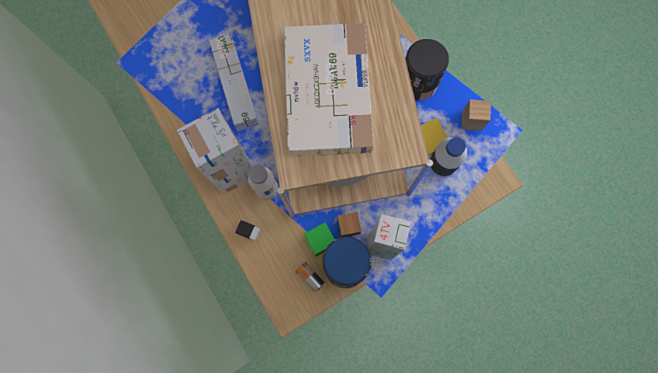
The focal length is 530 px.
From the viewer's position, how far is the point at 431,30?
1710 mm

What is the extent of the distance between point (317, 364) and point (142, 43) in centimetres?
96.8

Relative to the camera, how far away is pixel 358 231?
91.6 centimetres

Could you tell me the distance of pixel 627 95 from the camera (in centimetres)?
165.5

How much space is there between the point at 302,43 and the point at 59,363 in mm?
507

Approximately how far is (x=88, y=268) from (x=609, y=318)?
54.96 inches

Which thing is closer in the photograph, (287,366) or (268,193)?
(268,193)

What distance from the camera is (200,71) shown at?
3.350ft

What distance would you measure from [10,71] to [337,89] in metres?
0.644

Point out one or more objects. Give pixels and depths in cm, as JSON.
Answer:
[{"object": "bottle", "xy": [262, 182], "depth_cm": 85.9}, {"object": "can", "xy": [426, 67], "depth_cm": 90.0}, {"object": "block", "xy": [476, 115], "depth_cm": 93.5}]

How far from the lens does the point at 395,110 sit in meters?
0.765

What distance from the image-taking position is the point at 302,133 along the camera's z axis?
72.7 centimetres

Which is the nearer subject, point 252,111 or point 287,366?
point 252,111

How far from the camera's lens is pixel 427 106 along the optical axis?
1000mm

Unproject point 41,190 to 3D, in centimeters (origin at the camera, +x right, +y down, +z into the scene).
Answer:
(-43.4, 0.6, 79.4)

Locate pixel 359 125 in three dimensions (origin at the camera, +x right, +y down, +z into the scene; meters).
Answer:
(0.042, -0.084, 0.728)

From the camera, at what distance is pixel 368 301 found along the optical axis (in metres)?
1.529

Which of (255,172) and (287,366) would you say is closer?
(255,172)
